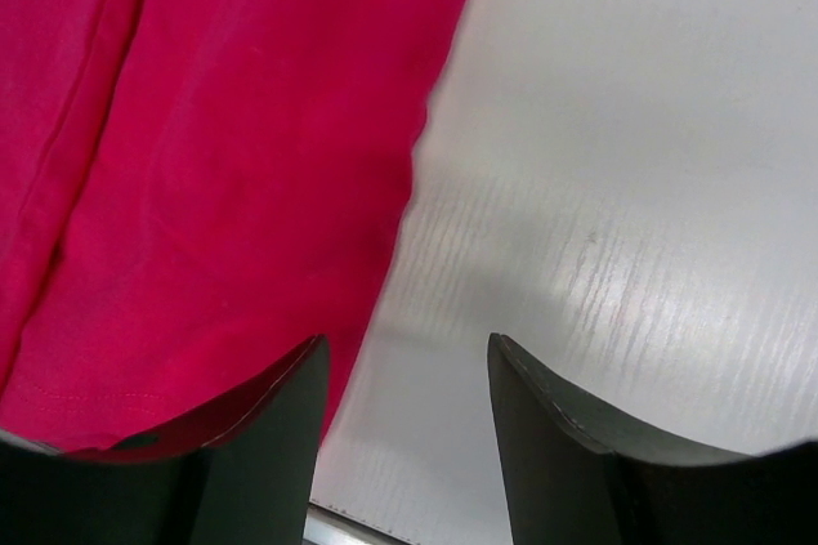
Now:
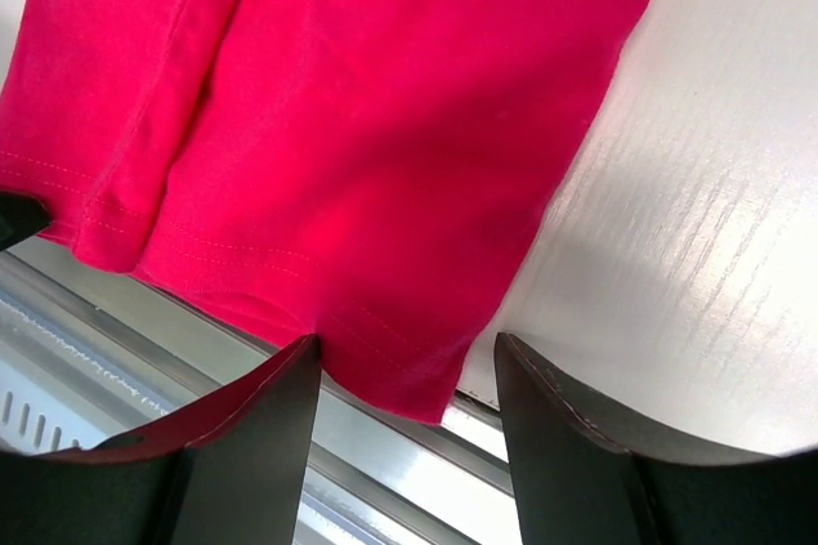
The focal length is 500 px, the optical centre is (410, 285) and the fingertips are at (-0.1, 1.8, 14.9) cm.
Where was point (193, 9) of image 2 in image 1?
[42, 190]
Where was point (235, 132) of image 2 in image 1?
[84, 299]
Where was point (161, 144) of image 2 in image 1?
[13, 308]
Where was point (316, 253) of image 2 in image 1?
[173, 395]
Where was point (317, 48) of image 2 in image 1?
[155, 231]
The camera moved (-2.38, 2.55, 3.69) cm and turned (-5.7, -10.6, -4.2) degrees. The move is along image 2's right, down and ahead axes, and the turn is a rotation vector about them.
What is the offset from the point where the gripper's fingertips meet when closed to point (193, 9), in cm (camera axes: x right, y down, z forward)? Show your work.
In image 1: (42, 190)
Lens distortion: small
Corrected for the turn = (42, 190) rotated by (5.7, 10.6, 4.2) degrees = (170, 129)
Disparity in y = 129 - 9 = 120 px
Pixels from centre = 129 - 285 = -156 px
Depth = (focal length * move down - pixels from centre * move ahead) / disparity = (500 * 2.55 - (-156) * 3.69) / 120 = (1275 - (-575.64)) / 120 = 1850.64 / 120 = 15.4 cm
Right of the camera ≈ -6.8 cm
Down from the camera ≈ -8.6 cm
From the fingertips = (right, down, depth) - fingertips = (-6.8, -8.6, 15.4) - (-0.1, 1.8, 14.9) = (-6.7, -10.4, 0.5) cm
Is that point where the fingertips would close? no
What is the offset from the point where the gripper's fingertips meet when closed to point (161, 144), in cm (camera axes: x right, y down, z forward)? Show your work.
In image 1: (13, 308)
Lens distortion: small
Corrected for the turn = (13, 308) rotated by (5.7, 10.6, 4.2) degrees = (146, 236)
Disparity in y = 236 - 144 = 92 px
Pixels from centre = 236 - 285 = -49 px
Depth = (focal length * move down - pixels from centre * move ahead) / disparity = (500 * 2.55 - (-49) * 3.69) / 92 = (1275 - (-180.81)) / 92 = 1455.81 / 92 = 15.8 cm
Right of the camera = (x - centre x) * depth / focal length = (161 - 410) * 15.8 / 500 = -7.9 cm
Down from the camera = (y - centre y) * depth / focal length = (144 - 285) * 15.8 / 500 = -4.5 cm
From the fingertips = (right, down, depth) - fingertips = (-7.9, -4.5, 15.8) - (-0.1, 1.8, 14.9) = (-7.8, -6.3, 0.9) cm
Is that point where the fingertips would close? no
